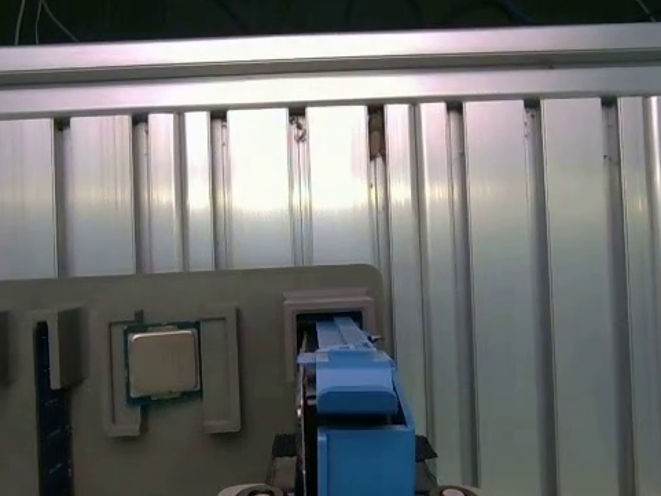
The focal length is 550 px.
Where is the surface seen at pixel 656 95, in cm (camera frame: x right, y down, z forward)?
(16.8, -7.9, 28.5)

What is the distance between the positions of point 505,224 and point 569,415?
0.336ft

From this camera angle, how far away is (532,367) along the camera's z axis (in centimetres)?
27.9

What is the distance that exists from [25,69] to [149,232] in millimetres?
104

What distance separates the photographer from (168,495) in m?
0.261

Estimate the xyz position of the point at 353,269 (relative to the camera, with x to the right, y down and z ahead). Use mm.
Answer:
(11, 11, 269)

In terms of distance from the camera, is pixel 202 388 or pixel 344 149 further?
pixel 344 149

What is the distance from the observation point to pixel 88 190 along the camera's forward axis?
27.3 cm

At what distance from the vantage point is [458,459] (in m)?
0.277

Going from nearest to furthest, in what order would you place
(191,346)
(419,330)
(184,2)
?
(191,346) < (419,330) < (184,2)

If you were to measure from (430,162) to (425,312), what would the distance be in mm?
76

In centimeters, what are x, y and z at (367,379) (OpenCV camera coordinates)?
(0.8, 3.0, 12.4)

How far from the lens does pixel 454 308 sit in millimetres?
279

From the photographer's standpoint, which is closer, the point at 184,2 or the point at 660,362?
the point at 660,362

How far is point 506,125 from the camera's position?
0.282 m

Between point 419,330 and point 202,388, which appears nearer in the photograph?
point 202,388

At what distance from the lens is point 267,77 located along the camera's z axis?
10.98 inches

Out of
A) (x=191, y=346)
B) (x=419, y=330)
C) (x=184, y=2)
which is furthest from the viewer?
(x=184, y=2)

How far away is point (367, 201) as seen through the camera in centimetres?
27.9

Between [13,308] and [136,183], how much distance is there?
0.086m

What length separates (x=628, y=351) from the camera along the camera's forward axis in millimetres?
282

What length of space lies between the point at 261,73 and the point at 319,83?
3.2cm
